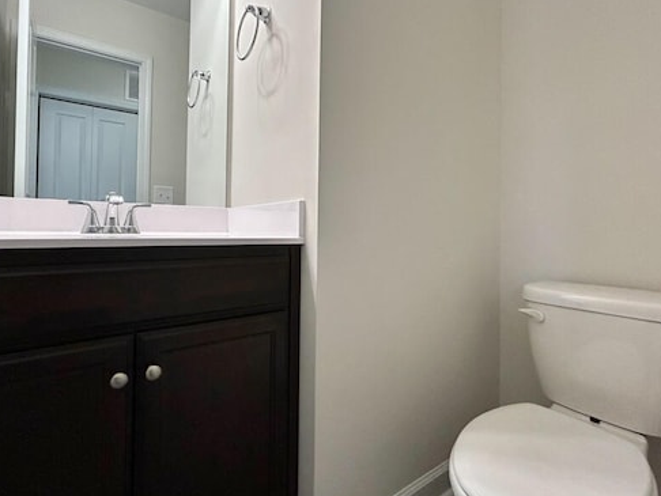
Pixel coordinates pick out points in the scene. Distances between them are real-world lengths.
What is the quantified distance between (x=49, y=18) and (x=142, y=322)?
1039mm

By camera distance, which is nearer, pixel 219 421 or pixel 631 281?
pixel 219 421

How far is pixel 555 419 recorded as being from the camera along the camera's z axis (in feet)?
3.22

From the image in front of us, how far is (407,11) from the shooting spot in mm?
1120

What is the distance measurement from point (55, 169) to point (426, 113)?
1.17m

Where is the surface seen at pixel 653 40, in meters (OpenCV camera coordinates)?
(0.96, -0.62, 1.07)

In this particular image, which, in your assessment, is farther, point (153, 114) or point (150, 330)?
point (153, 114)

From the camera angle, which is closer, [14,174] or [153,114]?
[14,174]

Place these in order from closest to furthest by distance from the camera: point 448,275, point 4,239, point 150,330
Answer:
point 4,239
point 150,330
point 448,275

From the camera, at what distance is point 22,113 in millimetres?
1095

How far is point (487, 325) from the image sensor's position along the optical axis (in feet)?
4.80

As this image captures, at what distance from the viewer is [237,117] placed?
1.36m

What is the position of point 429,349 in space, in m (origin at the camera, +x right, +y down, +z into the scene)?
(0.33, 0.33, 1.26)

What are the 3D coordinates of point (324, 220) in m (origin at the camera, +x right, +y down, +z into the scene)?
(-0.02, -0.07, 0.98)

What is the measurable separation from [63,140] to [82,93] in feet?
0.58

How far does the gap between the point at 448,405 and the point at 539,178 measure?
0.88 meters

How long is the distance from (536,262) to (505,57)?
81 cm

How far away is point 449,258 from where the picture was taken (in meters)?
1.30

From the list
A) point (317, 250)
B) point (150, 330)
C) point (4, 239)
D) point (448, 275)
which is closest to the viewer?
point (4, 239)

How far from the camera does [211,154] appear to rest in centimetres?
140

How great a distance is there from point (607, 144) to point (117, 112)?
1620mm

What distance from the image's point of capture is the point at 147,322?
2.64 ft

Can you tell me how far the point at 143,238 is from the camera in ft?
2.53
